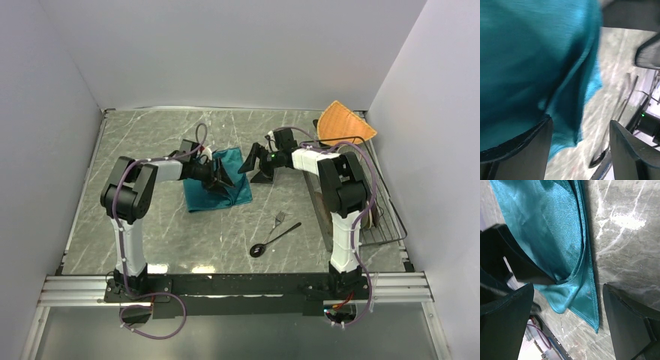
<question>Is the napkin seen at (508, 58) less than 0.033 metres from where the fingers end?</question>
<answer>No.</answer>
